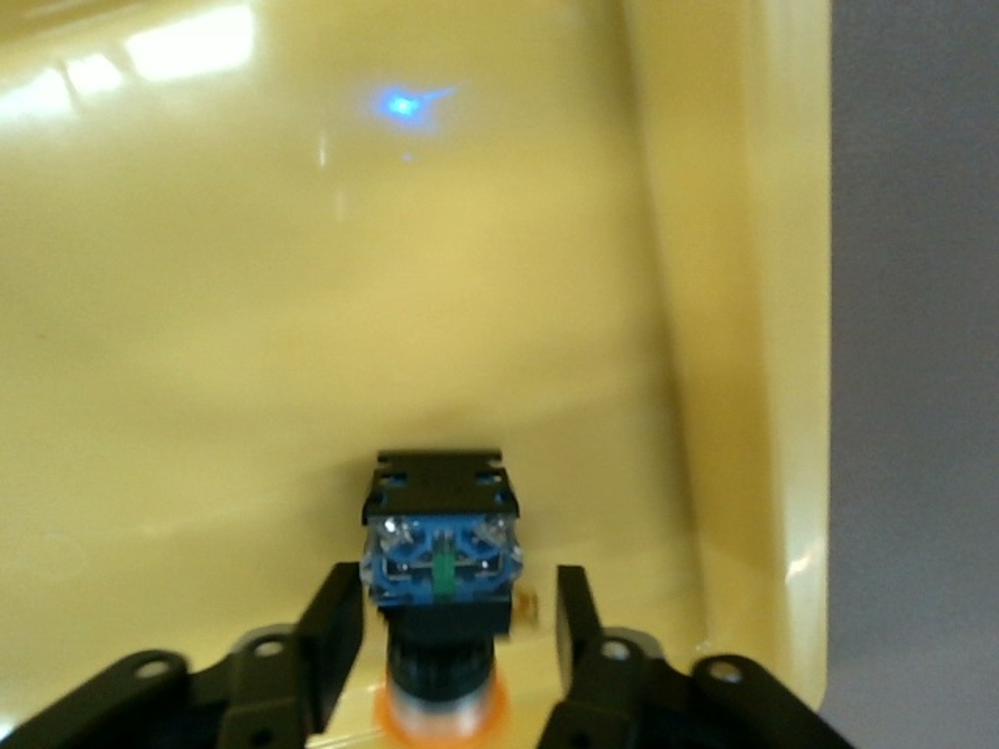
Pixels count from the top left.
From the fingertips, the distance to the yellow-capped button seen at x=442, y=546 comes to 1.3 in.
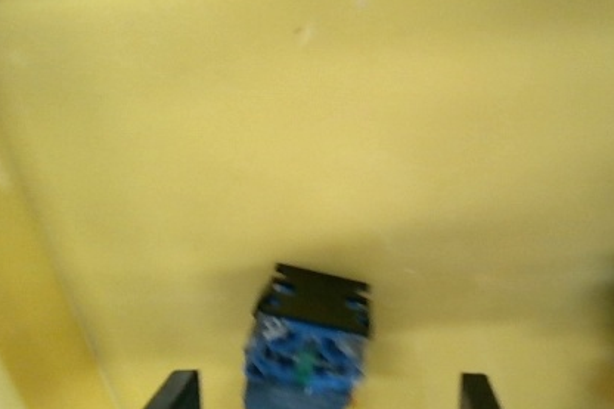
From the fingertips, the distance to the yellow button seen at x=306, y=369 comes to 0.6 in.
